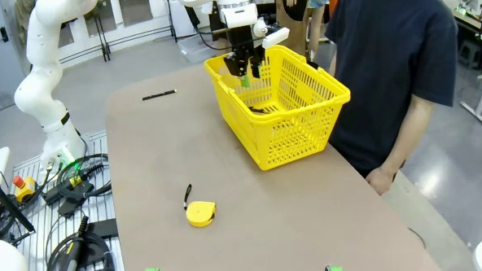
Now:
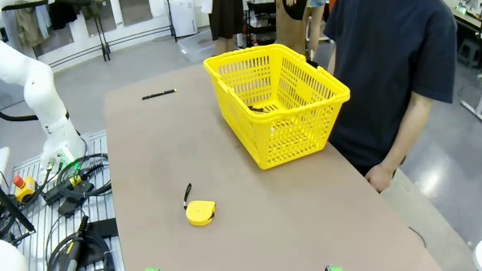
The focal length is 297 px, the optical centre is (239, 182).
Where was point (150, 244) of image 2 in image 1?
[150, 245]
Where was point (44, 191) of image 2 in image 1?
[44, 191]
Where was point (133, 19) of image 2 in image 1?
[133, 19]
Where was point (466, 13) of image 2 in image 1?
[466, 14]
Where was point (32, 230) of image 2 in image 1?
[32, 230]
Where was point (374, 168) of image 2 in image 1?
[375, 171]
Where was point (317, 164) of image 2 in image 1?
[317, 165]
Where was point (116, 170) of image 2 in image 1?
[115, 170]
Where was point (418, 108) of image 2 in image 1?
[418, 111]
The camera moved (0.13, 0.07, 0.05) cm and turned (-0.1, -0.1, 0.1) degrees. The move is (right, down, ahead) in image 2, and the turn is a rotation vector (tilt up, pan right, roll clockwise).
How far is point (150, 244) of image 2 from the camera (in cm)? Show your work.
Match in image 1: (150, 245)
Lens distortion: too large to triangulate
Depth ~ 60.9 cm
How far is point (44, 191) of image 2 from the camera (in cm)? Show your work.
Match in image 1: (44, 191)
Lens distortion: too large to triangulate
Depth ~ 91.9 cm
